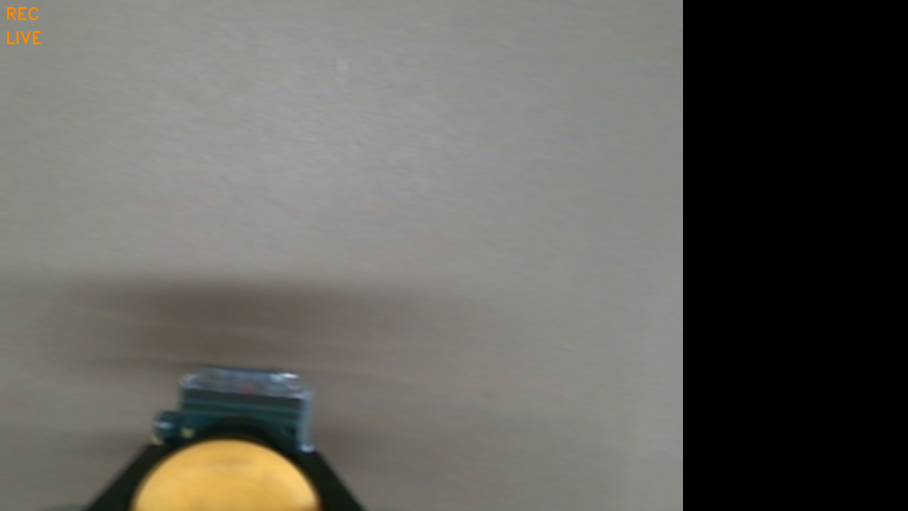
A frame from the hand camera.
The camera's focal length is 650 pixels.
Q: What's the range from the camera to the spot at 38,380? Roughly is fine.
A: 213 mm
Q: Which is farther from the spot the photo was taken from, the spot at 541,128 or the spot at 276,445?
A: the spot at 541,128
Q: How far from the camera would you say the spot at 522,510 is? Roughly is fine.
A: 234 mm
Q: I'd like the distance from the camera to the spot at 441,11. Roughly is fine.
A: 219 mm
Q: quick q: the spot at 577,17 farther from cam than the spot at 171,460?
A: yes
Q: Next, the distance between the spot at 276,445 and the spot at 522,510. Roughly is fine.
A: 125 mm
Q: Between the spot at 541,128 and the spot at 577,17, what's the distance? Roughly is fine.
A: 39 mm
